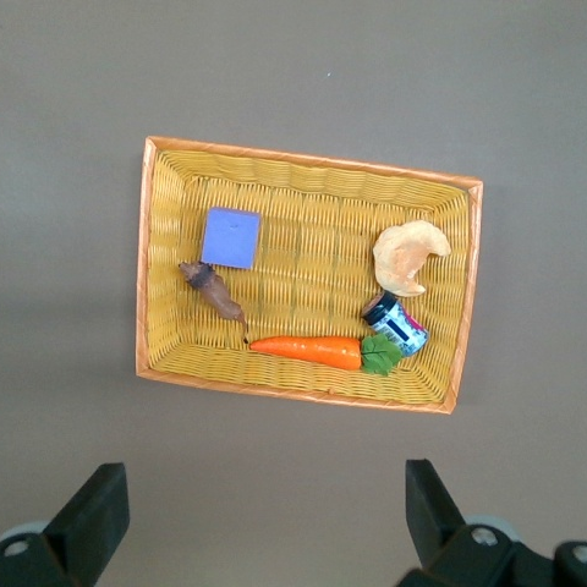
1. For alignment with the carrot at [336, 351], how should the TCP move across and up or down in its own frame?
61 mm right; 60 mm down
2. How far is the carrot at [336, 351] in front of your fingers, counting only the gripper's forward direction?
about 427 mm
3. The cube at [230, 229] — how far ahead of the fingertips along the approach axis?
about 388 mm
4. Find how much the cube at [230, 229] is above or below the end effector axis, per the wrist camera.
91 mm up
